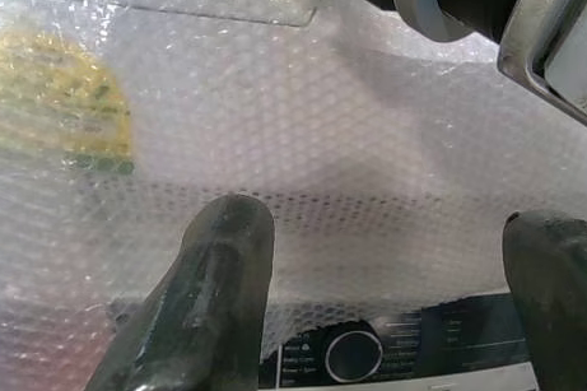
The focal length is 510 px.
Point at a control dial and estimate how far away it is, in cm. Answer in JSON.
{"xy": [355, 348], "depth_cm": 42.4}
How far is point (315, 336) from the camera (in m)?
0.420
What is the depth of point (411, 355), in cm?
46.1
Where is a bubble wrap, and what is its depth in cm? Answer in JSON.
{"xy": [149, 70], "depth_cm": 24.9}
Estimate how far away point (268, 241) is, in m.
0.095
